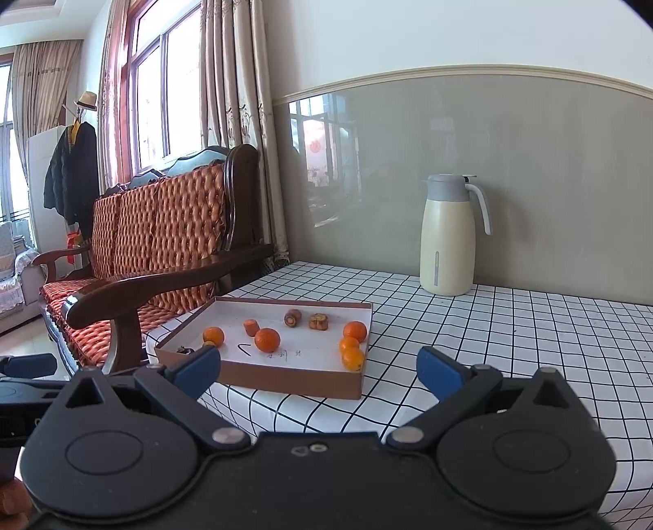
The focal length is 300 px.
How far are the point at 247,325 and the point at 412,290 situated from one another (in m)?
0.393

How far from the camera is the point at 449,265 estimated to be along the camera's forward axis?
2.067 ft

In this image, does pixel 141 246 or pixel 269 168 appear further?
pixel 141 246

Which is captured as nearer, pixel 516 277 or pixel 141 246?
pixel 516 277

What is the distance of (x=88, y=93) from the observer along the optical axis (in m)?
1.555

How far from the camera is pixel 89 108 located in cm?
159.9

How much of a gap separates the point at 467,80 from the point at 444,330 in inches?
24.19

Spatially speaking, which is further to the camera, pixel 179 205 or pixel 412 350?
pixel 179 205

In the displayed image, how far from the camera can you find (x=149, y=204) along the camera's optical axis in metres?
1.181

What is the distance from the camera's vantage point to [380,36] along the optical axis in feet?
2.183

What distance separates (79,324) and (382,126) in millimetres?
880

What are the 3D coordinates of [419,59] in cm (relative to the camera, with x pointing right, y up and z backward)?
(26.8, 58.9, -63.6)

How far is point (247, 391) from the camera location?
16.13 inches

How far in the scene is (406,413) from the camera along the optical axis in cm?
33.9

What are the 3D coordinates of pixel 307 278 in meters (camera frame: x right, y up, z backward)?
(-0.035, -0.002, -0.842)

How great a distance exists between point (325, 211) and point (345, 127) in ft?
0.884

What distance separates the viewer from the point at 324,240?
968 millimetres

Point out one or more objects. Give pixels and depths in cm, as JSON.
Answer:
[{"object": "cream jug", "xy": [447, 241], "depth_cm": 61.9}]
